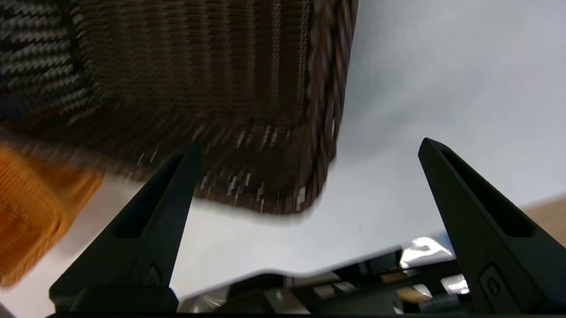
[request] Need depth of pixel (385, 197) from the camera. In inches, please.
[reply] 13.4 inches
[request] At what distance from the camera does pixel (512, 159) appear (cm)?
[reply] 28.9 centimeters
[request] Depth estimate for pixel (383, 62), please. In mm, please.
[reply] 294 millimeters
